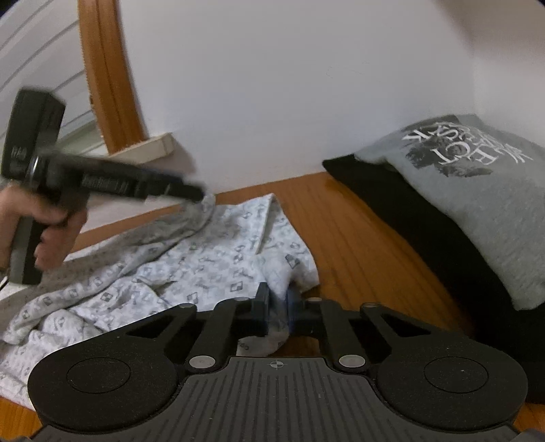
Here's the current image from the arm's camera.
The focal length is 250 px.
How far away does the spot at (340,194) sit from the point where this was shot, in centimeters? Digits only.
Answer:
31.0
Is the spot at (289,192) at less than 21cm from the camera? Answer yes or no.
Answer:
no
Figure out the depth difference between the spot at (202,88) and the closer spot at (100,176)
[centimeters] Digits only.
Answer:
16.5
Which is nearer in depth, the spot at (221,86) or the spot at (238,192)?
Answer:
spot at (221,86)
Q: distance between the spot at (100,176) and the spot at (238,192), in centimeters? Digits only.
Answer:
24.1
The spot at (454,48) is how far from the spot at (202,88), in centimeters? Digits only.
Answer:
44.3
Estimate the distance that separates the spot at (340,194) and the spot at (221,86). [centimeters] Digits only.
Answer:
21.8
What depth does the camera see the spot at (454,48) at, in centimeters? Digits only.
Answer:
28.9
